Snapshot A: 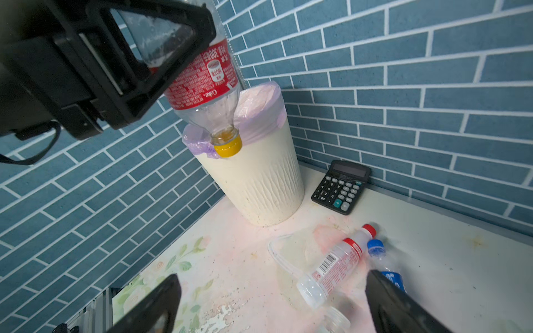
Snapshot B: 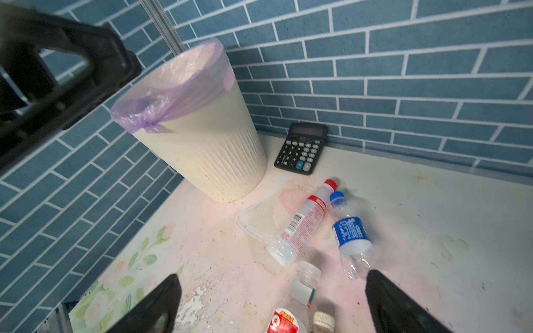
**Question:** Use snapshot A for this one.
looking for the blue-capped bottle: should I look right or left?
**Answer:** right

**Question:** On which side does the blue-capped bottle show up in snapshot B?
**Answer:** right

